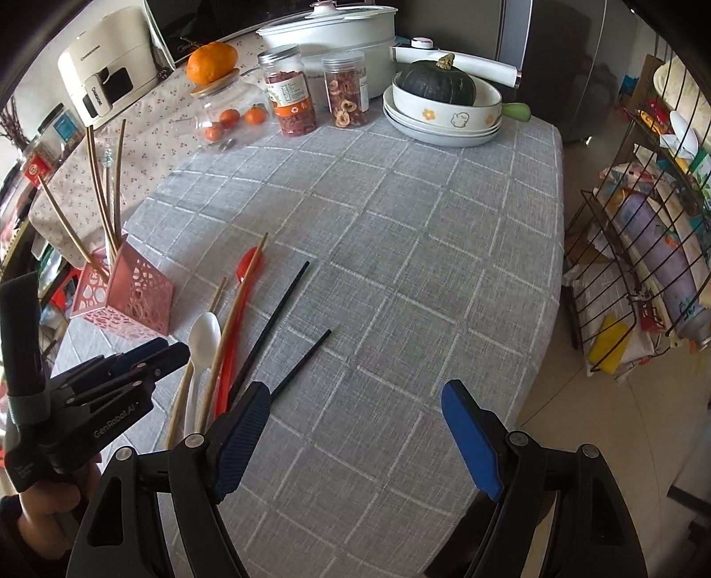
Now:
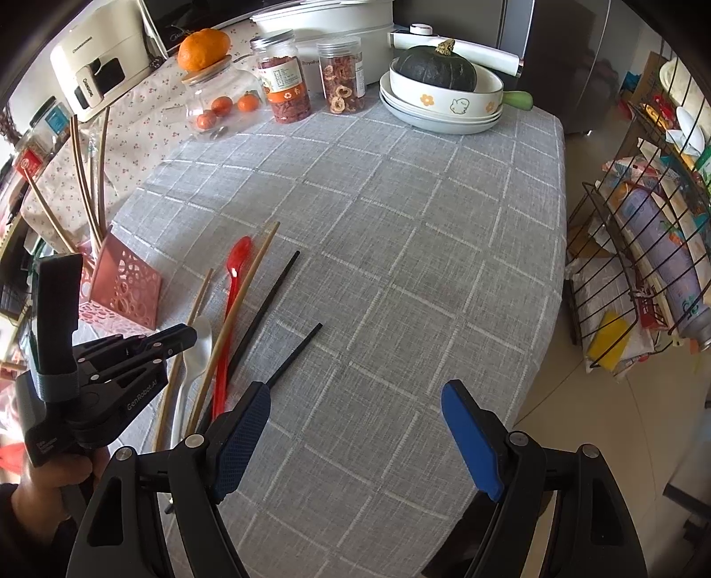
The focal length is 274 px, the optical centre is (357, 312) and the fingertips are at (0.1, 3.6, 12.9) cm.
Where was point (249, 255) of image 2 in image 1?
[259, 264]
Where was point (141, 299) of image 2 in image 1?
[155, 305]
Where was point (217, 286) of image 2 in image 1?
[230, 294]
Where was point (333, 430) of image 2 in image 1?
[342, 429]
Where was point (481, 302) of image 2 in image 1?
[482, 308]
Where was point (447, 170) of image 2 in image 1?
[449, 182]
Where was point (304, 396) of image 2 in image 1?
[314, 398]
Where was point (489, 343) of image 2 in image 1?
[489, 347]
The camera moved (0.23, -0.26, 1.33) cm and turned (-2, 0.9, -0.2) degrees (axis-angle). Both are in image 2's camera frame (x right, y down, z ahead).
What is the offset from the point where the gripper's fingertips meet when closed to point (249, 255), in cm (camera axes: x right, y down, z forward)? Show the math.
Match in image 1: (259, 264)
Lens distortion: small
Corrected for the turn = (259, 264) rotated by (2, -0.9, 0.2) degrees = (254, 253)
Shift in x = 254 − 249 = 5 px, too small to triangulate
Depth ≈ 24.6 cm
Right of the camera ≈ -10.4 cm
Down from the camera ≈ -5.5 cm
From the fingertips = (right, down, depth) − fingertips = (-10.4, -5.5, 24.6) − (0.1, 3.6, 12.9) = (-10.5, -9.1, 11.7) cm
Would closing now pinch that exact spot? no
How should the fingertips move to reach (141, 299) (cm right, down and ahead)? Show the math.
Match in image 1: (155, 305)
Lens distortion: too large to triangulate
Depth ≈ 21.3 cm
Right of the camera ≈ -21.8 cm
Down from the camera ≈ -1.4 cm
From the fingertips = (right, down, depth) − fingertips = (-21.8, -1.4, 21.3) − (0.1, 3.6, 12.9) = (-21.9, -5.0, 8.4) cm
Would closing now pinch that exact spot? no
